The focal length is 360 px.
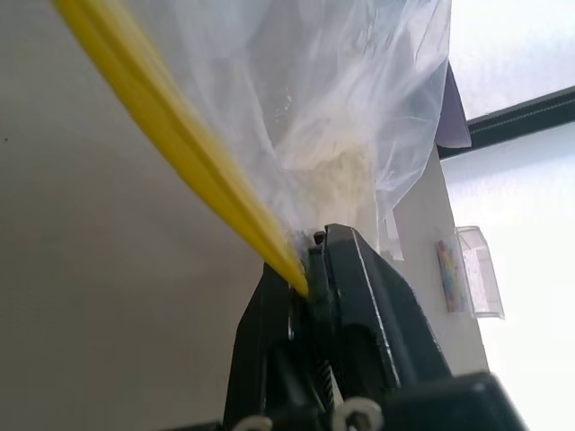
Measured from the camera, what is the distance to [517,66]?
74.5 centimetres

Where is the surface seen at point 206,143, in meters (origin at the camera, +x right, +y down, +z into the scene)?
(-0.014, -0.013, 0.064)

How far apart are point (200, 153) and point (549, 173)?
0.862 meters

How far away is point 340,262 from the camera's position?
0.232ft

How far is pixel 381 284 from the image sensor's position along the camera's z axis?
66mm

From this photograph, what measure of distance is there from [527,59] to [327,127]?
0.848 metres

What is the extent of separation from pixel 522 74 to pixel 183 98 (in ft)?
3.027

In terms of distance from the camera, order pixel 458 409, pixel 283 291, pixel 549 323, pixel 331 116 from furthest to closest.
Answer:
1. pixel 549 323
2. pixel 331 116
3. pixel 283 291
4. pixel 458 409

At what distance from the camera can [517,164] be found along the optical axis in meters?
0.744

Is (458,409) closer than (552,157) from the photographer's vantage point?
Yes

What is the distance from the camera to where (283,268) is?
67 mm

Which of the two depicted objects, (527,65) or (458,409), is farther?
(527,65)

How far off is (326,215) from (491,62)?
856mm

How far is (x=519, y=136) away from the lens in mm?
742

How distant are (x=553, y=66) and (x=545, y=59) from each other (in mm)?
22

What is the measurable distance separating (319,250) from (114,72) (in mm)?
50

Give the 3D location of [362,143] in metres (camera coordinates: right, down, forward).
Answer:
(0.029, -0.027, 0.131)

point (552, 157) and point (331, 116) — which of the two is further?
point (552, 157)

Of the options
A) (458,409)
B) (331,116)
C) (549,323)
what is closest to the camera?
(458,409)

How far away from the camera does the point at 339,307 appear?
0.063 meters

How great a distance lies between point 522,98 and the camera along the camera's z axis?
0.766 metres

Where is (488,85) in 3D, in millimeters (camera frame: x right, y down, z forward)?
(463, -295, 795)

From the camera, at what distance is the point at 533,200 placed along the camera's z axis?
28.95 inches
